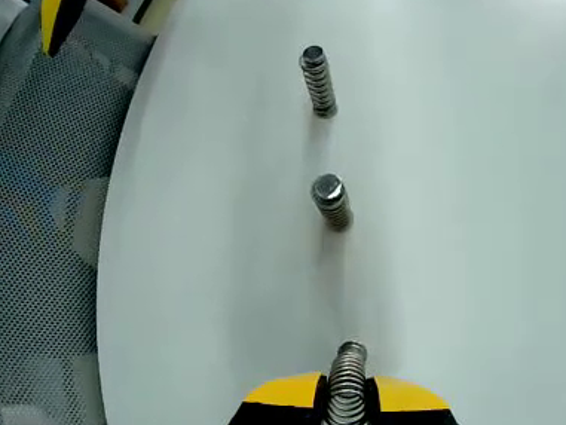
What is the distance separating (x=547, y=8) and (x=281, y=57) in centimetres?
28.3

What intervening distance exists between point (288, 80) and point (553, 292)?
0.768ft

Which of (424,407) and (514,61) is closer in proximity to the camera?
(424,407)

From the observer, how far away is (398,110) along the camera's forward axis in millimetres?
193

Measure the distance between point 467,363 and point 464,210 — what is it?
0.304ft

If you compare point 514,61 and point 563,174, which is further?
point 514,61

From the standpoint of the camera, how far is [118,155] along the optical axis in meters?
0.244

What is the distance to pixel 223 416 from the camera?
0.171 metres

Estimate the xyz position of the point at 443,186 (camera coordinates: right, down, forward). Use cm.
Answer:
(9.6, -1.7, 17.3)

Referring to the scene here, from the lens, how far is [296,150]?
0.202m

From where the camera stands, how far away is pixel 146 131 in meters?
0.242

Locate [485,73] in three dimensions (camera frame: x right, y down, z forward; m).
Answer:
(0.146, -0.108, 0.184)

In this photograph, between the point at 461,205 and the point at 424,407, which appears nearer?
the point at 424,407

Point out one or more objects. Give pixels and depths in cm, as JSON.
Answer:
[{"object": "spring", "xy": [349, 384], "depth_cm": 9.7}]

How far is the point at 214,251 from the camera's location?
0.199 metres

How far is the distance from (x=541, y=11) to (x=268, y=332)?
1.250 feet

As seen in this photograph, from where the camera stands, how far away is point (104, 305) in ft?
0.698

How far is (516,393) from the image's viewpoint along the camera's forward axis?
12.9 centimetres
